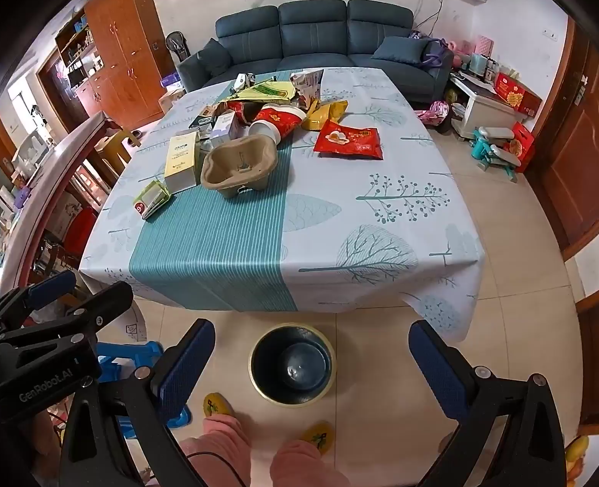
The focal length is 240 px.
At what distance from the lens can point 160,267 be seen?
0.285m

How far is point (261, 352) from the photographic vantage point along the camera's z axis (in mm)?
794

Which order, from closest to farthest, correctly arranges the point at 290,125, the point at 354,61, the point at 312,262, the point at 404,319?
1. the point at 312,262
2. the point at 290,125
3. the point at 404,319
4. the point at 354,61

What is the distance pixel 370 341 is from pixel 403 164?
747 mm

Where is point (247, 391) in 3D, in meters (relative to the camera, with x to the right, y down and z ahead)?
(-0.223, 0.603, 0.820)

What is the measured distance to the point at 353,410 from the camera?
739 mm

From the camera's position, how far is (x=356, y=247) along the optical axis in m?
0.284

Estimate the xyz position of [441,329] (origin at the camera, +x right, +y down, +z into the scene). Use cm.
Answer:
(27.3, 16.2, 37.2)

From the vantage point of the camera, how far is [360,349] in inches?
33.62

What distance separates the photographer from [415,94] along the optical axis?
4.950 ft

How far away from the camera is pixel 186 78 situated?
4.949 ft

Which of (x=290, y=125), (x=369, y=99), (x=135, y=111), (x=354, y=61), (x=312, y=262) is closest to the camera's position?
(x=312, y=262)

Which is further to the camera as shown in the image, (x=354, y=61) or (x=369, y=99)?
(x=354, y=61)

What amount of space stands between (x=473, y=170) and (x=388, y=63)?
108.7cm

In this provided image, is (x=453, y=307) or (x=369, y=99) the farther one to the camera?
(x=369, y=99)

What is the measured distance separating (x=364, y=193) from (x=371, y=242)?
8.0cm

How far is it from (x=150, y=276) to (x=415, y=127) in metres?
0.553

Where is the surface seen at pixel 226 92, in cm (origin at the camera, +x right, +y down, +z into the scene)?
(-24.1, -49.0, 62.4)

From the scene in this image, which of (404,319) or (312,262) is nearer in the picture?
(312,262)

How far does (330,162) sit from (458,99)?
2110 millimetres

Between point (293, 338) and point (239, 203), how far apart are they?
26.51 inches

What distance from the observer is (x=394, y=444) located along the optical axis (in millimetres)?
637

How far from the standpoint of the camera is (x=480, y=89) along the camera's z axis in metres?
1.160
